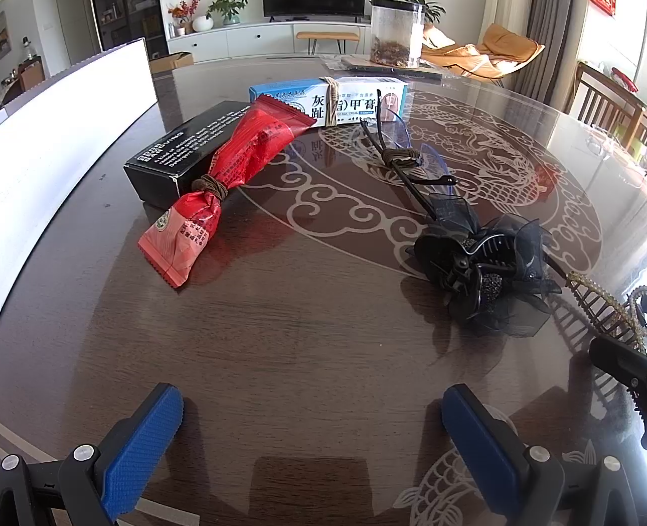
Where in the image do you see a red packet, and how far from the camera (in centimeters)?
(223, 176), 15.1 centimeters

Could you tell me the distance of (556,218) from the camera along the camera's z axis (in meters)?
0.198

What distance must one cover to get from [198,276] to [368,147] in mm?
166

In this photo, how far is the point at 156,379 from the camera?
0.363 feet

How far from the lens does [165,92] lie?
0.369 metres

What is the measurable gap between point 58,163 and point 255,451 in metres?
0.270

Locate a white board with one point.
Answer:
(17,191)

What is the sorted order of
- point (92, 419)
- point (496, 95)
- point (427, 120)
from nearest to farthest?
point (92, 419) < point (427, 120) < point (496, 95)

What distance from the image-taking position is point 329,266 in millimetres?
153

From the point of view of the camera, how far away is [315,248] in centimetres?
16.1

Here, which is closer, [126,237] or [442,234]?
[442,234]

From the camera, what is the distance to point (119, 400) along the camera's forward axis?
0.102 meters

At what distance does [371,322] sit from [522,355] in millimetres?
79

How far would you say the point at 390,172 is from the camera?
8.31 inches

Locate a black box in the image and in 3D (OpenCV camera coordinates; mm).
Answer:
(183, 151), at (-82, -69, 164)

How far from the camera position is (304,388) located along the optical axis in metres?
0.113

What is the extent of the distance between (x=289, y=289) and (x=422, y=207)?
9.8 centimetres

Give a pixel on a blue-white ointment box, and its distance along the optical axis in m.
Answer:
[333, 101], 0.235 m

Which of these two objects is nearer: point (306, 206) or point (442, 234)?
point (442, 234)

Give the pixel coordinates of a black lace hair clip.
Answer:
(484, 277)

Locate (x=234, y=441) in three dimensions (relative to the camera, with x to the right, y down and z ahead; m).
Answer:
(-0.033, 0.065, 0.097)

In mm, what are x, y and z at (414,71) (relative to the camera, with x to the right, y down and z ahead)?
(148, -313, 414)
